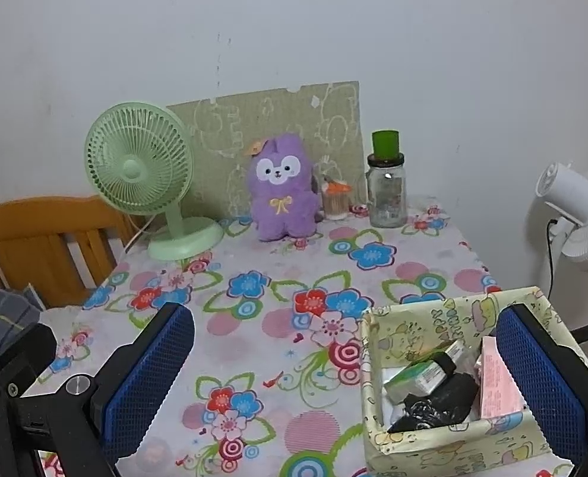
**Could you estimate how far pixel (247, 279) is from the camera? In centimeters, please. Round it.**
It's about 62cm away.

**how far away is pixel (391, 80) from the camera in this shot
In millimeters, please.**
Around 703mm.

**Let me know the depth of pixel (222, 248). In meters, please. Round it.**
About 0.73m.

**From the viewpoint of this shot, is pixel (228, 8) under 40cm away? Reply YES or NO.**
NO.

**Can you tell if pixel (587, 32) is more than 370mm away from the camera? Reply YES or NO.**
YES.

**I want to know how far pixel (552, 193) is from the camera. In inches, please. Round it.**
It's roughly 25in from the lens.

